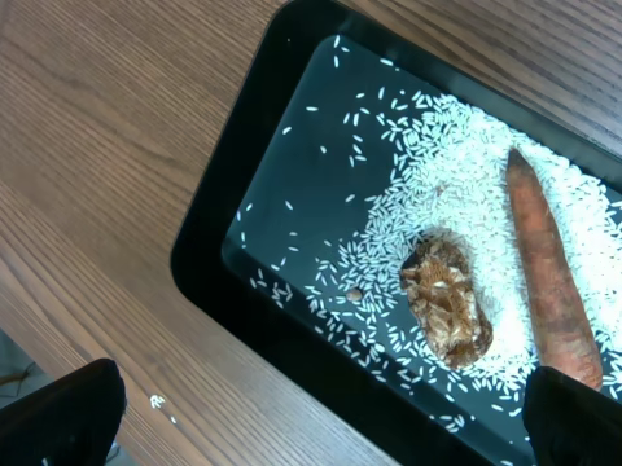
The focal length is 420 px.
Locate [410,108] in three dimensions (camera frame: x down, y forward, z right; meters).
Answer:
(-0.067, 0.224, 0.053)

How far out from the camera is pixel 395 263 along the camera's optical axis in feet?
0.803

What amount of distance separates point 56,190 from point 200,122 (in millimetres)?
155

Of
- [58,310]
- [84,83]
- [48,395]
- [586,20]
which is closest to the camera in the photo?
[48,395]

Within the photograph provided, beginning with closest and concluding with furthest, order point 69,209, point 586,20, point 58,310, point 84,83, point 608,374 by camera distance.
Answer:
point 586,20 → point 608,374 → point 84,83 → point 69,209 → point 58,310

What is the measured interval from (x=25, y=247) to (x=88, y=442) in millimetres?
361

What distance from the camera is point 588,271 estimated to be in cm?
20.5

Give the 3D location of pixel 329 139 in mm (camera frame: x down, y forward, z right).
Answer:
(-55, 246, 11)

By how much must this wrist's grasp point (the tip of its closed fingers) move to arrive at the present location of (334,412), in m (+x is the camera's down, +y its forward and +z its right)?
(0.069, 0.146, 0.012)

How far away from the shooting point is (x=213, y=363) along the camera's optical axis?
0.318m

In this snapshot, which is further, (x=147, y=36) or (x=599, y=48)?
(x=147, y=36)

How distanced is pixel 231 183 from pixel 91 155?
0.137 metres

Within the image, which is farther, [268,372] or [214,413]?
[214,413]

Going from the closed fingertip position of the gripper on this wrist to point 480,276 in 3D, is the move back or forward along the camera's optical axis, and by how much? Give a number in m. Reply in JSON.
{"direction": "forward", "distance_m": 0.129}

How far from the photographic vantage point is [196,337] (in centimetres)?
31.9

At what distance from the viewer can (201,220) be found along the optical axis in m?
0.264

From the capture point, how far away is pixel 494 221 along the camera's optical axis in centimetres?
21.7

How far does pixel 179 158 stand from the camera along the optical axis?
29.3 centimetres

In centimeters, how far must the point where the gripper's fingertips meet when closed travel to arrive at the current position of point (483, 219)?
15.8

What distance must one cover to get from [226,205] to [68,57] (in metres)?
0.175

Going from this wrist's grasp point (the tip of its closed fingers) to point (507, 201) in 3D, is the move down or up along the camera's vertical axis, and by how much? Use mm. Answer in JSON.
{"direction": "up", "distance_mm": 50}

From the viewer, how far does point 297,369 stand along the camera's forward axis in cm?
25.4

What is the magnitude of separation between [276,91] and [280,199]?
0.066m

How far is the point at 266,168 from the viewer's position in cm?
26.6

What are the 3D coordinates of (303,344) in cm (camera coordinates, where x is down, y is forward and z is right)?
(7.2, 27.2, -0.4)

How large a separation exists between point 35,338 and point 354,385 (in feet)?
1.034

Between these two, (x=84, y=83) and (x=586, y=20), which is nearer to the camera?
(x=586, y=20)
